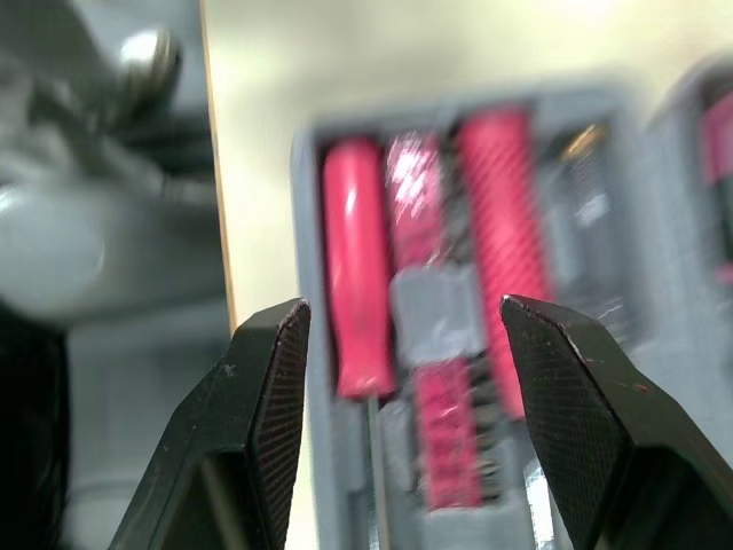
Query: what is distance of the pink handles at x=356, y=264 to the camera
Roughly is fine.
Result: 16 cm.
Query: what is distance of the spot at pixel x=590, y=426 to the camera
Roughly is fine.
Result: 6 cm.
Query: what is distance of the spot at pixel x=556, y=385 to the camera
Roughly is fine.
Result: 8 cm.
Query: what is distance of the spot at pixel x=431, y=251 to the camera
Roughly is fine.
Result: 16 cm.
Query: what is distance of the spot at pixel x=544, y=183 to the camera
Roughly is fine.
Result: 16 cm.
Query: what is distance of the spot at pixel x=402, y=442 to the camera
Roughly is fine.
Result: 15 cm.
